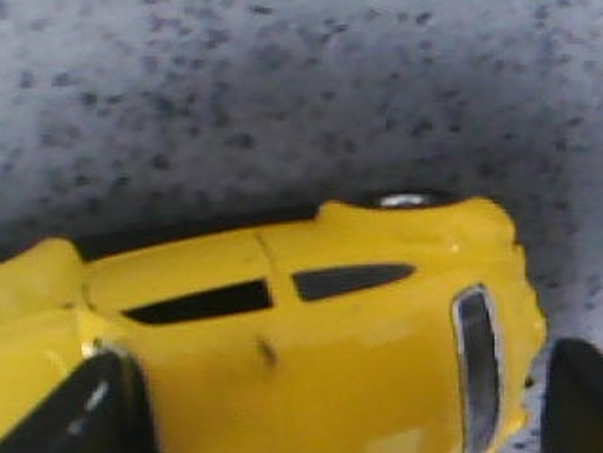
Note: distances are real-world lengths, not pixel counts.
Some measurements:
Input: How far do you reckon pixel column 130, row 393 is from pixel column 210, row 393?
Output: 10 millimetres
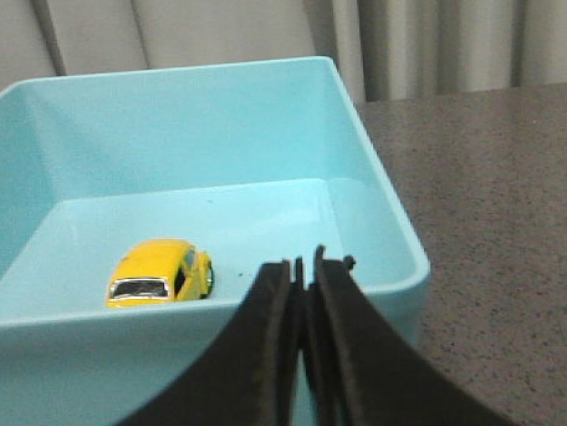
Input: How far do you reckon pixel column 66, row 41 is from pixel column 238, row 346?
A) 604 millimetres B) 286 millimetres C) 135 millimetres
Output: A
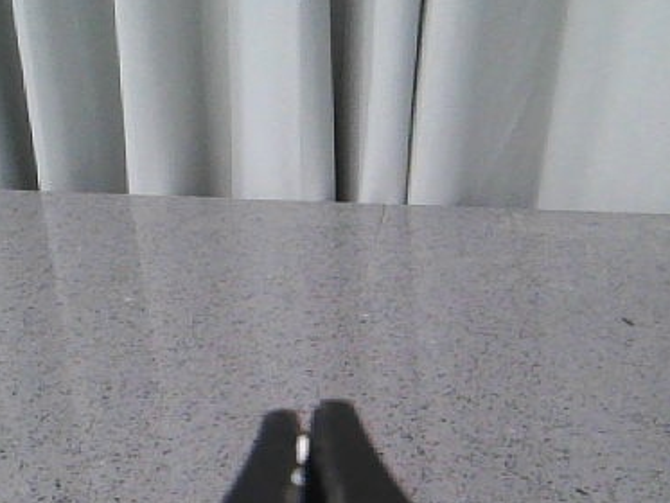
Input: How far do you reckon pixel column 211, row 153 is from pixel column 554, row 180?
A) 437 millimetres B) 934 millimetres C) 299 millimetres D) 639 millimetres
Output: C
